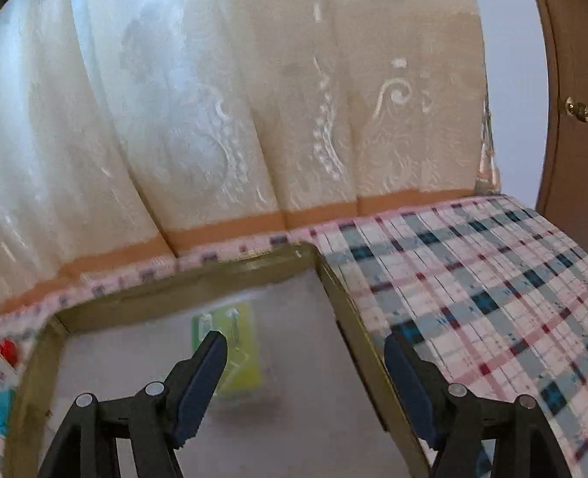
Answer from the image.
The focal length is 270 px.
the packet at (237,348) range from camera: 15.5 cm
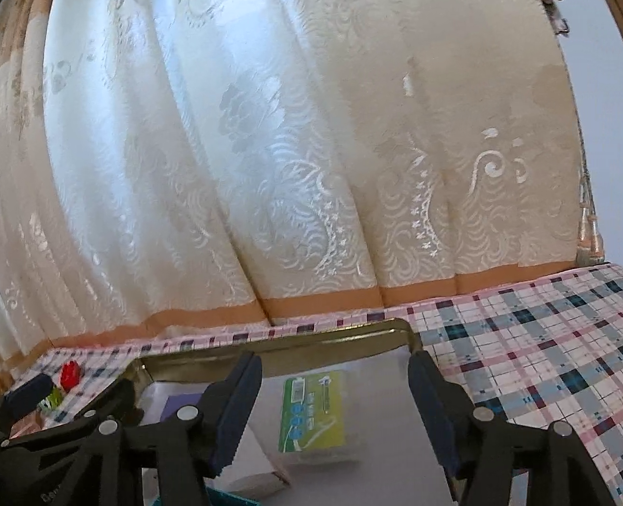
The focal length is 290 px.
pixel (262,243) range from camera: 34.5 cm
